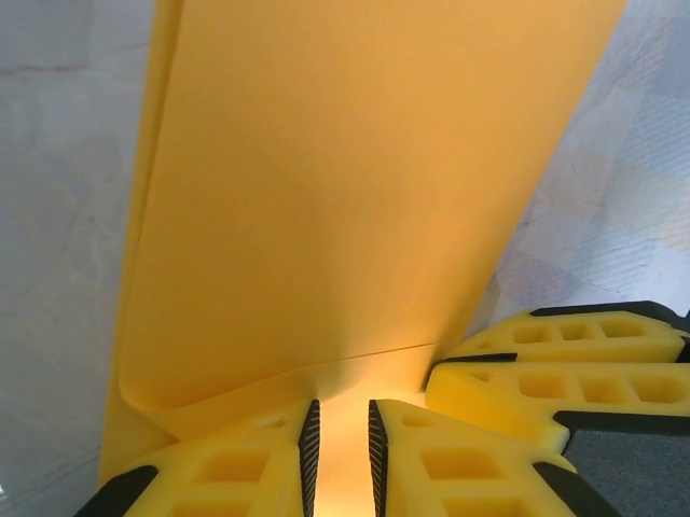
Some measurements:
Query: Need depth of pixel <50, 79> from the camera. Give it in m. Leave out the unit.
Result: 0.041
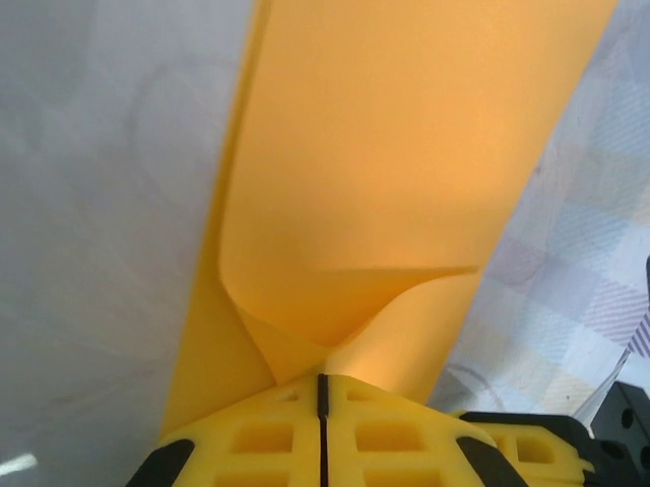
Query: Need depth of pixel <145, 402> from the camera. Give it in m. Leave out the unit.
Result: 0.065
